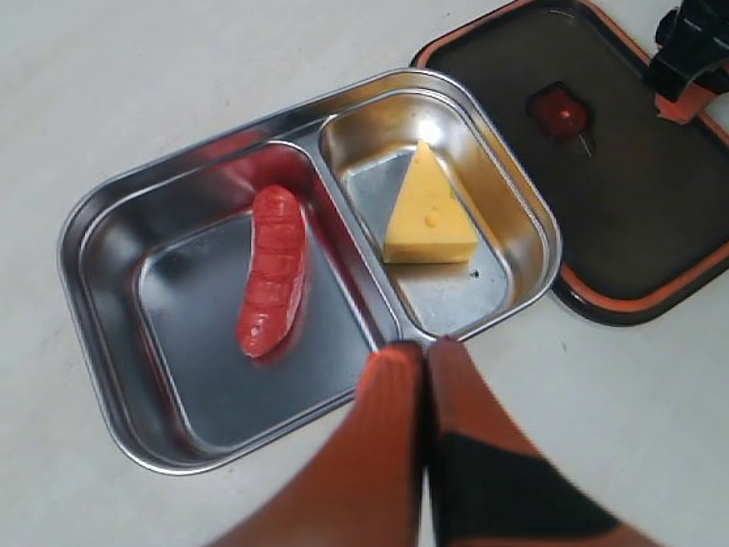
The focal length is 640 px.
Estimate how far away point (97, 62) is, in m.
0.437
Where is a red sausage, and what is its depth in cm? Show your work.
Location: (272, 268)
Edge pixels: (249, 270), (306, 277)
Size in the image = sqrt((306 - 249)^2 + (277 - 270)^2) = 57 px
Actual size ≈ 3.0 cm
Depth = focal length * actual size / size in the image = 640 * 3.0 / 57 = 33.7 cm
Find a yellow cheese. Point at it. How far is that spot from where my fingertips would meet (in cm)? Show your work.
Where the fingertips would meet: pixel (426, 390), depth ≈ 12.0 cm
Yellow cheese: pixel (431, 208), depth ≈ 35.2 cm
Ahead = object depth - fingertip depth = 35.2 - 12.0 = 23.2 cm
Right of the fingertips ≈ 0.6 cm
Down from the fingertips ≈ -3.7 cm
Total distance = sqrt(ahead^2 + right^2 + down^2) = sqrt(23.2^2 + 0.6^2 + (-3.7)^2) = 23.5 cm
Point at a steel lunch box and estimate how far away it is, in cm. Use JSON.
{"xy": [92, 327], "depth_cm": 29.2}
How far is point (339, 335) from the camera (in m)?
0.351
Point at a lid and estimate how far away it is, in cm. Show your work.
Location: (655, 195)
Edge pixels: (514, 2), (696, 291)
Size in the image = sqrt((696 - 514)^2 + (291 - 2)^2) = 342 px
Actual size ≈ 22.9 cm
Depth = focal length * actual size / size in the image = 640 * 22.9 / 342 = 42.9 cm
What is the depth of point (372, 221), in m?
0.377
